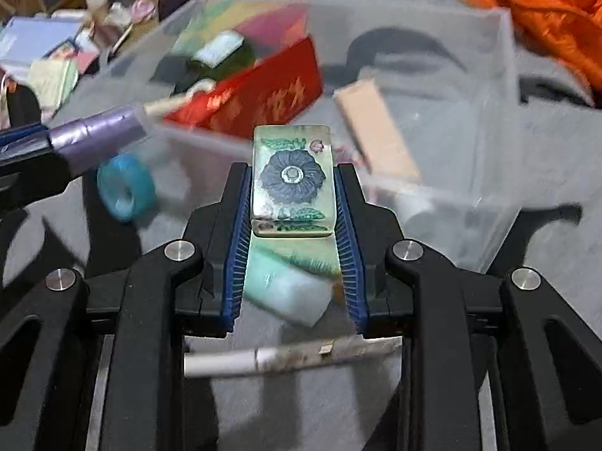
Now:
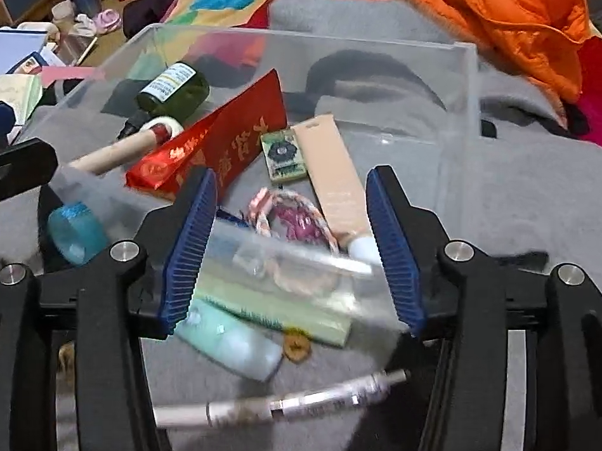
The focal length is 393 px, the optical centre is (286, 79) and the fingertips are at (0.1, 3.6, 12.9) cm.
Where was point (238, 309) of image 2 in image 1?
[288, 254]
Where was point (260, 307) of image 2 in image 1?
[311, 251]
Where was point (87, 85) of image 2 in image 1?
[131, 56]
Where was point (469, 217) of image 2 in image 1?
[507, 172]
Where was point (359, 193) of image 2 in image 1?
[402, 148]
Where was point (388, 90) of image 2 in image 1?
[427, 62]
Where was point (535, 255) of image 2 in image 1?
[570, 208]
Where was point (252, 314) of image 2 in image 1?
[303, 259]
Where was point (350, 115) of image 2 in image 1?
[391, 82]
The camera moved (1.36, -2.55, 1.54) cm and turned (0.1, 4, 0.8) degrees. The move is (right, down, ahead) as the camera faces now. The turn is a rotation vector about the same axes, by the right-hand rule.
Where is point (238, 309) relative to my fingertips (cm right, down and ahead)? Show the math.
Match in image 1: (288, 254)
Lens distortion: too large to triangulate
Depth ≈ 17.5 cm
Right of the camera ≈ -2.5 cm
Down from the camera ≈ 11.7 cm
From the fingertips = (right, down, depth) - fingertips = (-2.5, 11.7, 17.5) - (0.1, 3.6, 12.9) = (-2.6, 8.1, 4.6) cm
Between the fingers? no
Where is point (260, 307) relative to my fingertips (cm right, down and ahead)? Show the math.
Match in image 1: (311, 251)
Lens distortion: too large to triangulate
Depth ≈ 17.3 cm
Right of the camera ≈ -1.3 cm
Down from the camera ≈ 11.5 cm
From the fingertips = (right, down, depth) - fingertips = (-1.3, 11.5, 17.3) - (0.1, 3.6, 12.9) = (-1.4, 7.9, 4.4) cm
Between the fingers? no
